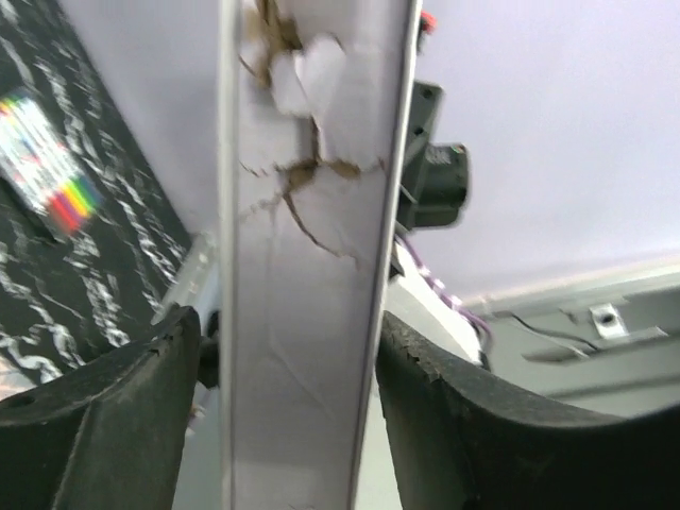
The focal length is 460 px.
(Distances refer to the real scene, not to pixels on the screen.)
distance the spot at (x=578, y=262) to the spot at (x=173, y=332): 86.9 centimeters.
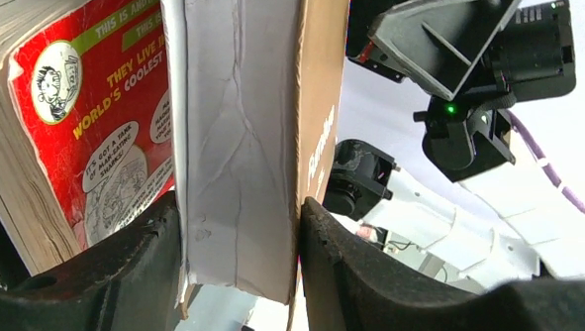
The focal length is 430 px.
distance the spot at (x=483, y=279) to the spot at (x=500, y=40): 29.6 centimeters.
